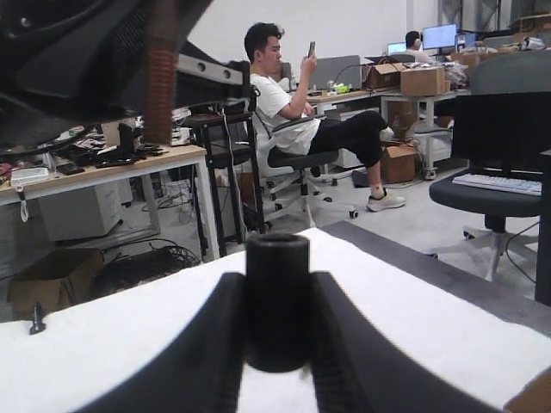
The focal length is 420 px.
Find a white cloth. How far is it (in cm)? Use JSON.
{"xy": [294, 142], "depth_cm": 254.0}
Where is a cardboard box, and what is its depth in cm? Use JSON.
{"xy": [424, 81], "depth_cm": 315.3}
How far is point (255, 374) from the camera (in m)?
0.489
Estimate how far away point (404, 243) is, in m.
2.341
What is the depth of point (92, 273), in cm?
206.1
